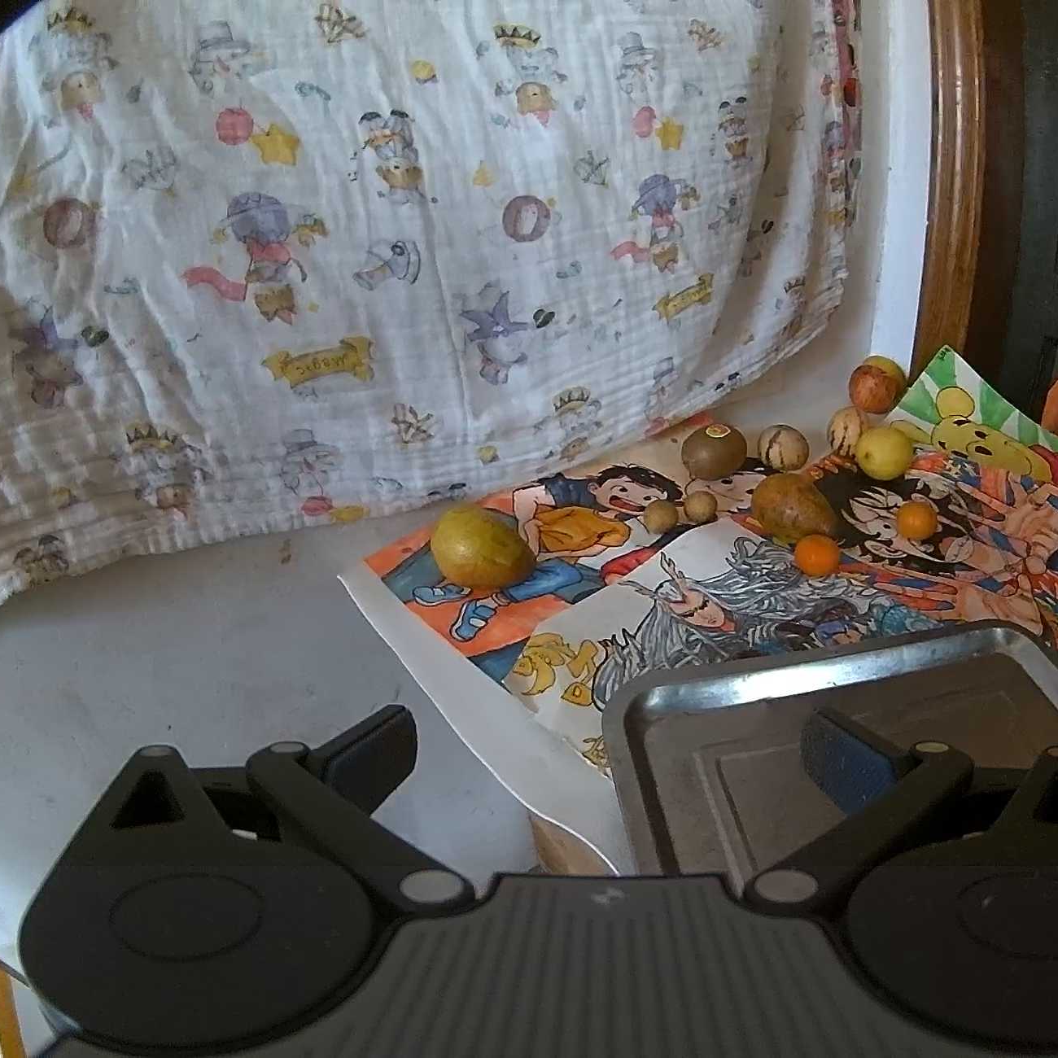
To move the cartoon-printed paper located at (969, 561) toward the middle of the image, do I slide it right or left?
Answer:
left
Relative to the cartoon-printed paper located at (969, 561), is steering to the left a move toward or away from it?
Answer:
away from
